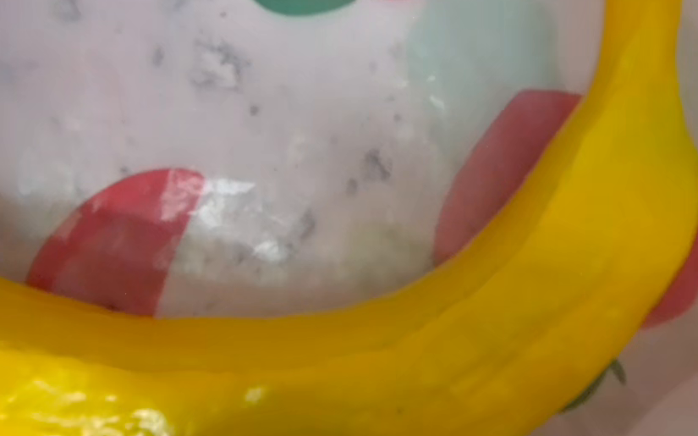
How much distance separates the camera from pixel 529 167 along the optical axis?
0.111m

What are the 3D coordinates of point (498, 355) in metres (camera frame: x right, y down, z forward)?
(0.026, 0.022, 0.097)

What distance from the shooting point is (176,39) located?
0.379ft

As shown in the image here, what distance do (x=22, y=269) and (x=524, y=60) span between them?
11.0cm

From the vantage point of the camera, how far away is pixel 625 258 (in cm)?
9.7

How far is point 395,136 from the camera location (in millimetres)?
113

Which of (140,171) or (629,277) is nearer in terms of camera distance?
(629,277)

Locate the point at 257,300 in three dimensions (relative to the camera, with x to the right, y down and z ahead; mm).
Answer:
(-18, 16, 119)

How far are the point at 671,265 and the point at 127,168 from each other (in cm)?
10.6

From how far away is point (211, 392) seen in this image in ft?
0.322

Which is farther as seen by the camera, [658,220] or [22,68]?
[22,68]

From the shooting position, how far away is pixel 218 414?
0.323 feet

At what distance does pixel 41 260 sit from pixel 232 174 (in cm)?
4.3

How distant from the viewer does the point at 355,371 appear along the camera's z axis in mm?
97

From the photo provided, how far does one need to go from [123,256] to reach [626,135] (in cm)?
10.0

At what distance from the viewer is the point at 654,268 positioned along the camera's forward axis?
97mm

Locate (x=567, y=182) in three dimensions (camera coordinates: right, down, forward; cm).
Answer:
(3.8, -0.6, 9.7)

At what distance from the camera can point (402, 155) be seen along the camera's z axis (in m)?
0.113

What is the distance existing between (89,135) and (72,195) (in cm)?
1.2
